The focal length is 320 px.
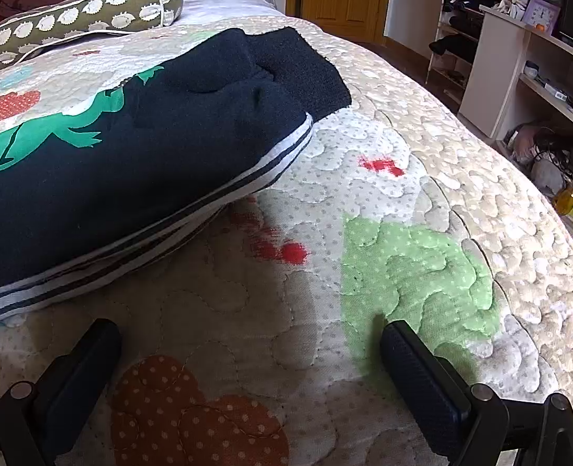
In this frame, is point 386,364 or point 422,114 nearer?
point 386,364

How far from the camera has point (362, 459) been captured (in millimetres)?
78

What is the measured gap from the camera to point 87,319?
98 mm

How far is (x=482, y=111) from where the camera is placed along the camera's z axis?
124.7 centimetres

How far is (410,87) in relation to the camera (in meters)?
0.272

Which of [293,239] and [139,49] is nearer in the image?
[293,239]

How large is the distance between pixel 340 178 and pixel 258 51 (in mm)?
76

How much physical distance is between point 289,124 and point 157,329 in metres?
0.090

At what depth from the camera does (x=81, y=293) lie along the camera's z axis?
0.101 metres

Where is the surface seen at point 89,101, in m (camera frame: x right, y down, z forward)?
(-0.167, -0.114, 0.222)

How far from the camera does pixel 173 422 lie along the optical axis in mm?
81

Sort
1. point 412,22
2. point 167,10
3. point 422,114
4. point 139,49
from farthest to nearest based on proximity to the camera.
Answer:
point 412,22, point 167,10, point 139,49, point 422,114

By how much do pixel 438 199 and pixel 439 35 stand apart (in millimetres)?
2189

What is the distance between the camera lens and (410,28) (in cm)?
220.5

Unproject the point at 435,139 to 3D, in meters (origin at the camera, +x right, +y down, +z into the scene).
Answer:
(0.107, -0.065, 0.204)

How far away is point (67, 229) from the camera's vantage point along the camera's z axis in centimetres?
11.1

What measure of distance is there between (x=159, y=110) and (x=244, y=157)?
7.4 cm

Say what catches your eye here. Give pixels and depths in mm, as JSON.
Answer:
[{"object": "orange dotted heart", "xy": [199, 441], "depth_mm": 78}, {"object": "quilted bedspread", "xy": [388, 278], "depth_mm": 125}, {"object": "ribbed cuffs", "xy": [299, 69], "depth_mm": 132}]
